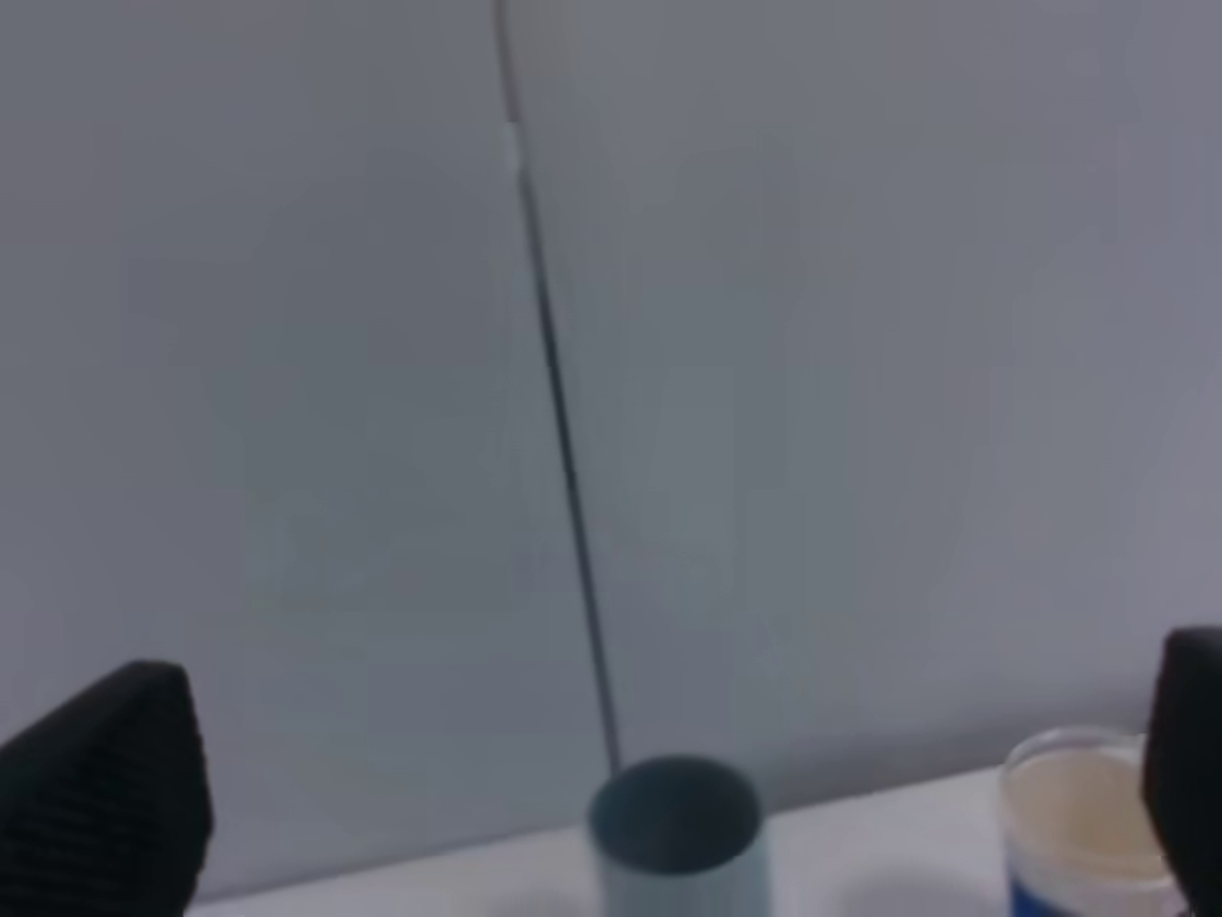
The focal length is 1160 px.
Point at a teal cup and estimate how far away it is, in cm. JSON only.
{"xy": [680, 841], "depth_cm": 45.6}
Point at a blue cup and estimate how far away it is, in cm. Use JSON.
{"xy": [1074, 822], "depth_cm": 41.1}
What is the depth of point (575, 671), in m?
0.575
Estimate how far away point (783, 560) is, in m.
0.571
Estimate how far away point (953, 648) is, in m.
0.605
